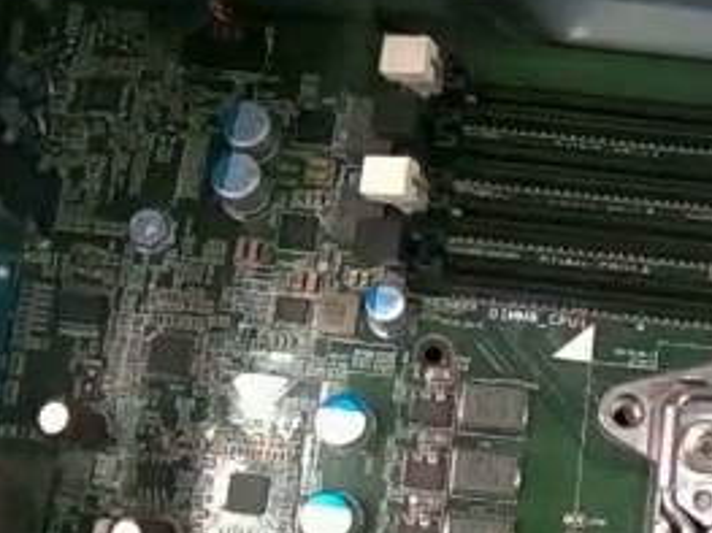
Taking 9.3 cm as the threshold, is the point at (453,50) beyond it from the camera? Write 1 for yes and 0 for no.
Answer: 1
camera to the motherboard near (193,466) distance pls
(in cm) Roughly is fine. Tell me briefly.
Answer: Roughly 18 cm from the viewpoint.
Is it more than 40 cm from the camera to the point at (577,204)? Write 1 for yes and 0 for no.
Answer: 0
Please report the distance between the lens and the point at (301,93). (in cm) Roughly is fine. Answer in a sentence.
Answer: It's about 19 cm away.
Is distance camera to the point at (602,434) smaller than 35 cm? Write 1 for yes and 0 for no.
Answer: 1
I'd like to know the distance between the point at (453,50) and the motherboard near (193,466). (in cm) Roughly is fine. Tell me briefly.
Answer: Straight line: 8 cm.
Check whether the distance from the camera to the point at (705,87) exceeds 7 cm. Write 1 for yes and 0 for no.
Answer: 1
